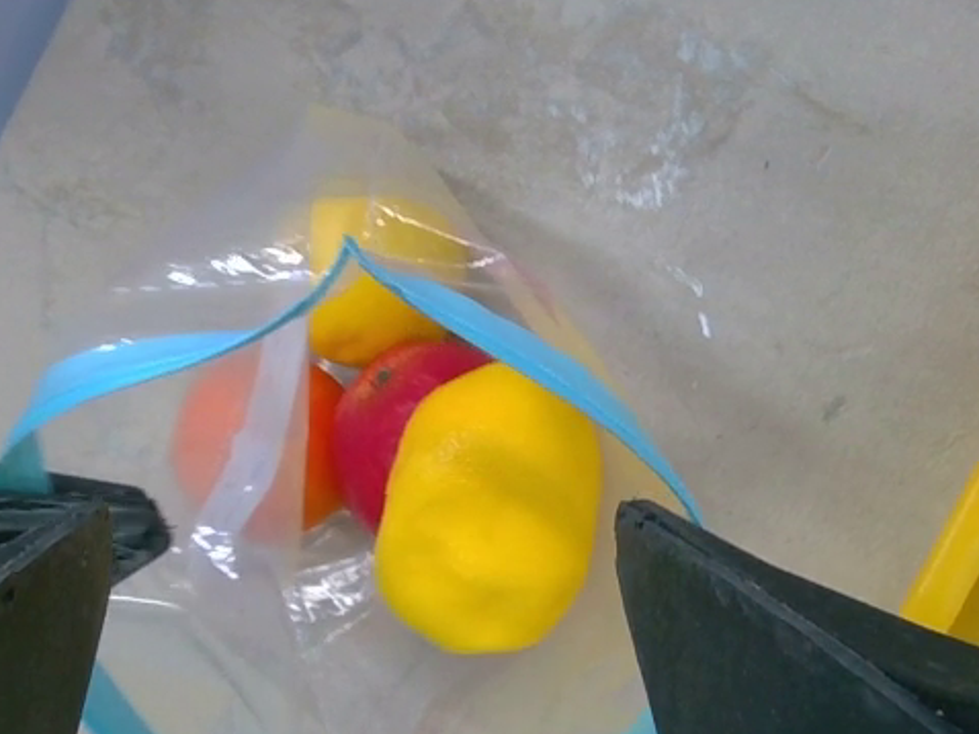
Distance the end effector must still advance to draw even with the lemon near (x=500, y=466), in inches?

Approx. 2.3 in

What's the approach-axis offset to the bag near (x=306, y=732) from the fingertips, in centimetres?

Approx. 6.5 cm

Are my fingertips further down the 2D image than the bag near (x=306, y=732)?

No

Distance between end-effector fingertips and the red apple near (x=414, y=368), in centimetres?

Approx. 15.8 cm

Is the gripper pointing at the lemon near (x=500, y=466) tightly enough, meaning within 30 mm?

No

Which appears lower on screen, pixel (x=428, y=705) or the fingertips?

Pixel (x=428, y=705)

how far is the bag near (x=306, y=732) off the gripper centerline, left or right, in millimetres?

27 mm to the left

